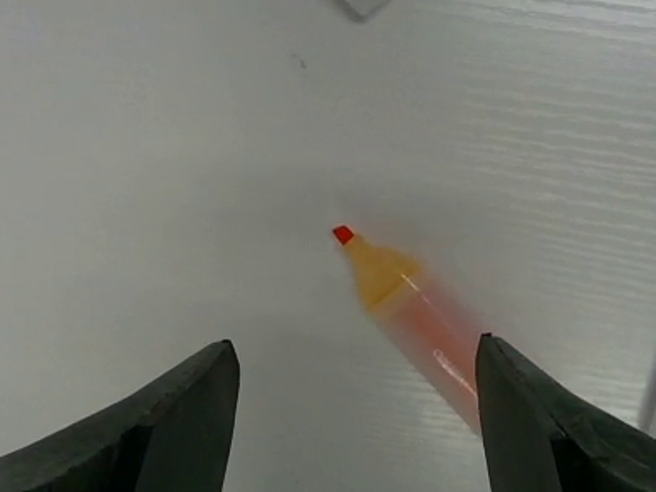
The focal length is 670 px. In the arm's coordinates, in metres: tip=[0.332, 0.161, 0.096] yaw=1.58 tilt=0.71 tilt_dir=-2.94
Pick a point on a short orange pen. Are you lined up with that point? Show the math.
Short orange pen: at (433, 329)
Going straight down, the gripper lands at: (395, 294)
Offset right in the picture ~ 0.012 m
Offset up in the picture ~ -0.011 m
Picture right, in the arm's axes = (cos(yaw), sin(yaw)) = (cos(1.58), sin(1.58)) = (-0.009, 1.000)
Picture up, in the arm's axes = (-sin(yaw), cos(yaw)) = (-1.000, -0.009)
Move = offset right * picture right + offset up * picture up = 0.012 * (-0.009, 1.000) + (-0.011) * (-1.000, -0.009) = (0.011, 0.012) m
Target = tip + move = (0.332, 0.161) + (0.011, 0.012) = (0.343, 0.173) m
Length of the move = sqrt(0.011**2 + 0.012**2) = 0.016 m
Lined up (within 0.02 m)? 0.016 < 0.02, so yes
